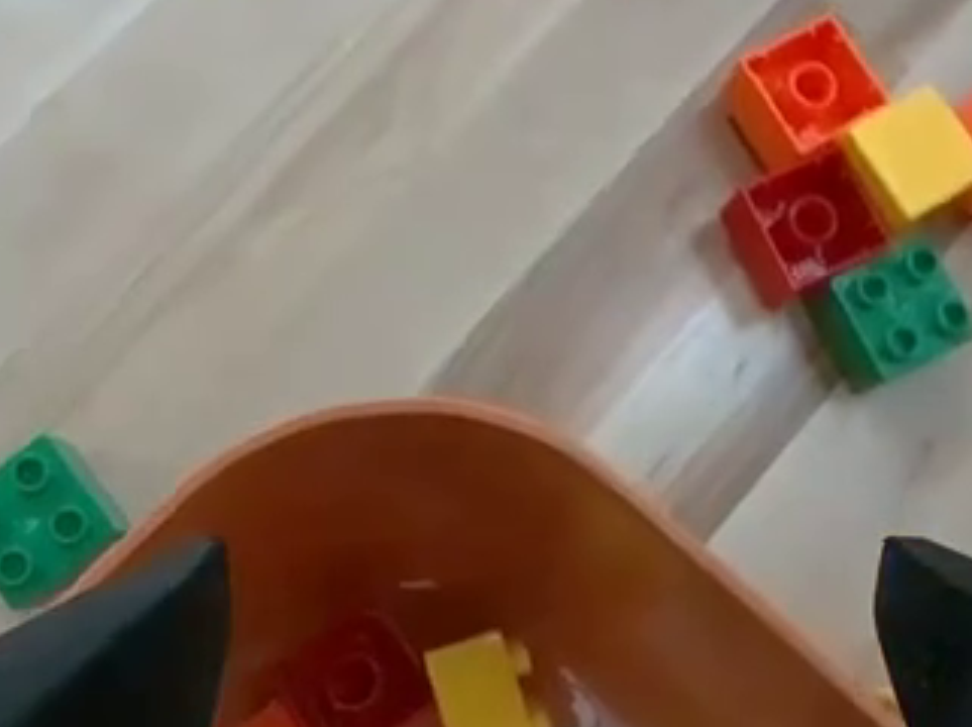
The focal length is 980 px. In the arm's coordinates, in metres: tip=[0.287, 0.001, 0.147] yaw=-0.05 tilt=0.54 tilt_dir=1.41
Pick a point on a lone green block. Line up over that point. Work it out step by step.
Lone green block: pixel (34, 513)
Going straight down, the gripper lands at: (480, 599)
Offset right in the image: about -0.110 m
Offset up in the image: about 0.021 m
Image right, in the arm's axes = (cos(yaw), sin(yaw)) = (cos(-0.05), sin(-0.05)) = (0.999, -0.050)
Image up, in the arm's axes = (-sin(yaw), cos(yaw)) = (0.050, 0.999)
Move = offset right * image right + offset up * image up = -0.110 * (0.999, -0.050) + 0.021 * (0.050, 0.999) = (-0.109, 0.026) m
New position = tip + move = (0.287, 0.001) + (-0.109, 0.026) = (0.178, 0.027) m
Distance to move = sqrt((-0.109)^2 + 0.026^2) = 0.112 m
Lined up to begin with (within 0.02 m)? 0.112 >= 0.02, so no
